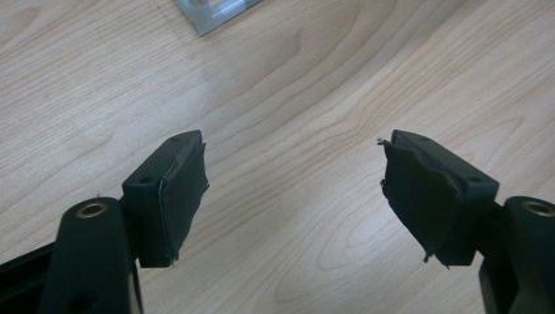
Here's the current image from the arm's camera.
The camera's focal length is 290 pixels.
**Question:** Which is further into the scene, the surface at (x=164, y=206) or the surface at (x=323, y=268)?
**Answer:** I'd go with the surface at (x=323, y=268).

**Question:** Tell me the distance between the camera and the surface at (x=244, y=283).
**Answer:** Its depth is about 6.2 in.

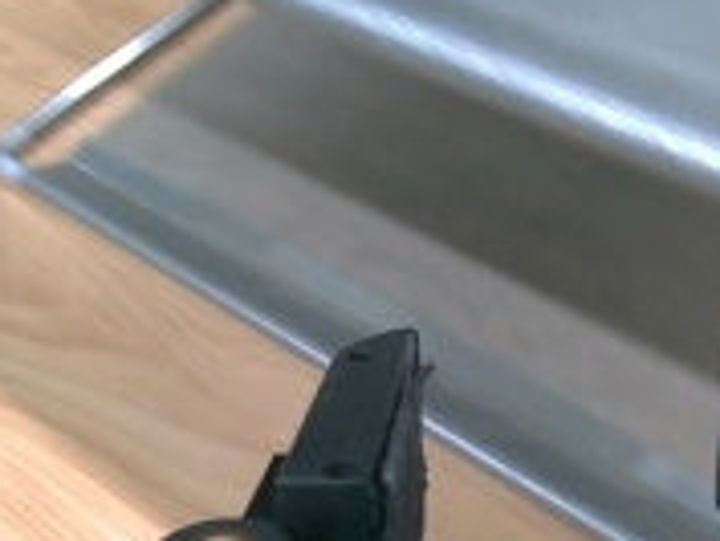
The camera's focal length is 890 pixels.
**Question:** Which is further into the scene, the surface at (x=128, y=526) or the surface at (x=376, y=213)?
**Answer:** I'd go with the surface at (x=376, y=213).

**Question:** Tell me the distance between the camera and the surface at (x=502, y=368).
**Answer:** Its depth is about 13.8 in.

